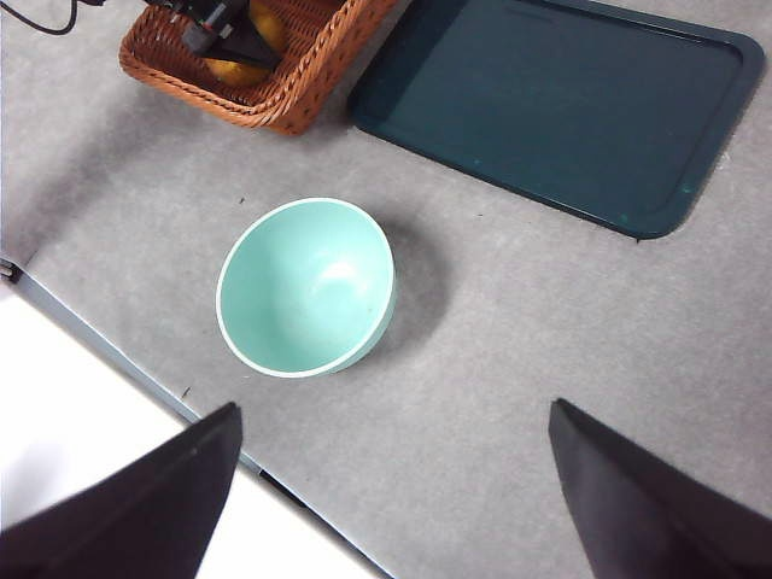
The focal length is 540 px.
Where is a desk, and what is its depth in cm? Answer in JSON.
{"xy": [507, 361], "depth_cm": 34.3}
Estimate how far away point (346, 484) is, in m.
0.344
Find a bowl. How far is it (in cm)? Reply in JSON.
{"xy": [308, 286], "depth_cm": 39.3}
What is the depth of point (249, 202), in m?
0.444
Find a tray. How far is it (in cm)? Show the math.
Location: (566, 104)
Endpoints: (396, 25), (722, 149)
Apparent size = √((722 - 396)² + (149 - 25)²) = 349 px
True size ≈ 27.1 cm
Distance = focal length × true size / apparent size = 540 × 27.1 / 349 = 41.9 cm
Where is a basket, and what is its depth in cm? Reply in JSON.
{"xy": [316, 85], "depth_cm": 41.9}
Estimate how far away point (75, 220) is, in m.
0.489
